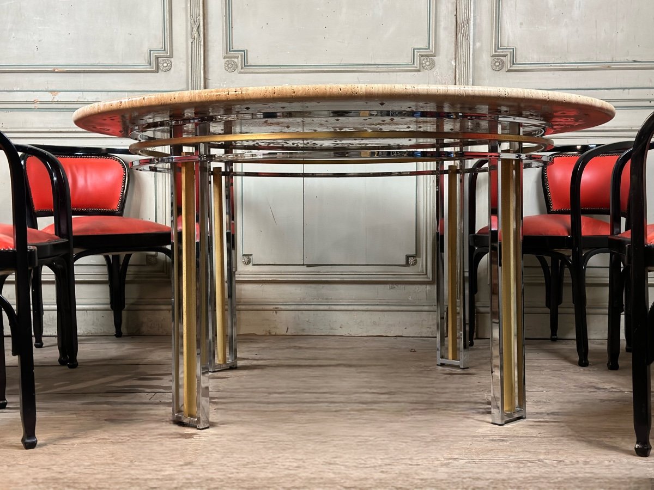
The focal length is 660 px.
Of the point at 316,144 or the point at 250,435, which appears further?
the point at 316,144

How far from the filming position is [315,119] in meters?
1.28

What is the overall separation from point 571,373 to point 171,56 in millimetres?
1856

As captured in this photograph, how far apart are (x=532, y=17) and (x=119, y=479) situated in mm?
2208

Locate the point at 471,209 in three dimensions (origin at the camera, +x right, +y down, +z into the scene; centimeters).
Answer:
(52, -13, 235)

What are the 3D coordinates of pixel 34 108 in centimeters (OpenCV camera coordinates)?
(-117, -54, 261)

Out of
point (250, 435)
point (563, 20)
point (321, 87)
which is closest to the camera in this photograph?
point (321, 87)

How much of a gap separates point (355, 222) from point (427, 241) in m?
0.29

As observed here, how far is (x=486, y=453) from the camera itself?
1213 millimetres

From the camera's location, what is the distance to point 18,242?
126cm

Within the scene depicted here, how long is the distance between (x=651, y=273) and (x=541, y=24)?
106 cm

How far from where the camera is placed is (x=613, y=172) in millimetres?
1898

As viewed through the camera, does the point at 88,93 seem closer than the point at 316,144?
No

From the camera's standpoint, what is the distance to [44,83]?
2.61 meters

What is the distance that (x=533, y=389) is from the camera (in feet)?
5.58

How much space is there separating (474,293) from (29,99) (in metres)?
1.89

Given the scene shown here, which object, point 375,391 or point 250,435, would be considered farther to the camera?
point 375,391

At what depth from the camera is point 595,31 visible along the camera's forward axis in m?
2.50

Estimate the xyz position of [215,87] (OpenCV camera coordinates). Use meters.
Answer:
(-0.45, -0.63, 2.61)

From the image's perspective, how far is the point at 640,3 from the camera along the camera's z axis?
247cm

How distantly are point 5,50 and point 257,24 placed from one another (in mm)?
1014

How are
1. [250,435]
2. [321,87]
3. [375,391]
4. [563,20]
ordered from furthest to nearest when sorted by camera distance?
[563,20]
[375,391]
[250,435]
[321,87]

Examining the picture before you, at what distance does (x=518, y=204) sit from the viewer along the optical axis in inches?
54.1
